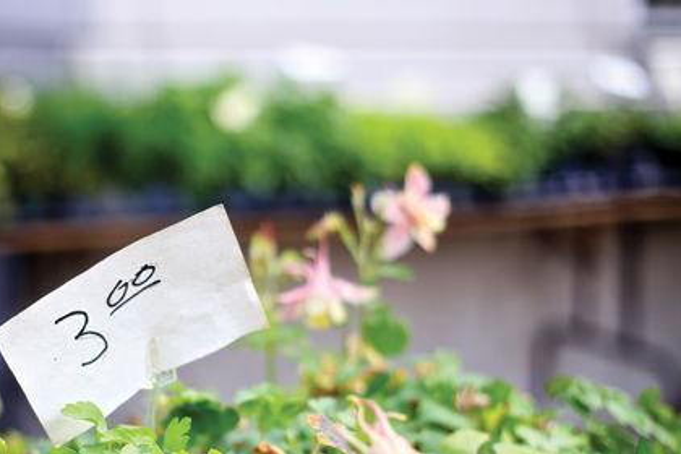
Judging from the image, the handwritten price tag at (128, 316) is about 12.8 cm long.
